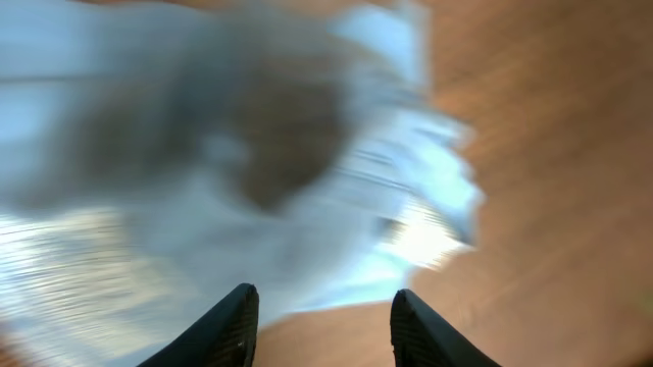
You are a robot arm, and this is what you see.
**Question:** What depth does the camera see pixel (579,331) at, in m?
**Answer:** Estimated at 0.291 m.

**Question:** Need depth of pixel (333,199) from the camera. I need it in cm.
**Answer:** Somewhere near 19.8 cm.

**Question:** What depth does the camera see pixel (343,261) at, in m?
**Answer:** Roughly 0.218 m from the viewpoint.

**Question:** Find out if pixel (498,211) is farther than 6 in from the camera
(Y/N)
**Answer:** Y.

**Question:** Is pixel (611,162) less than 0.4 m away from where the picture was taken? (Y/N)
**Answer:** Y.

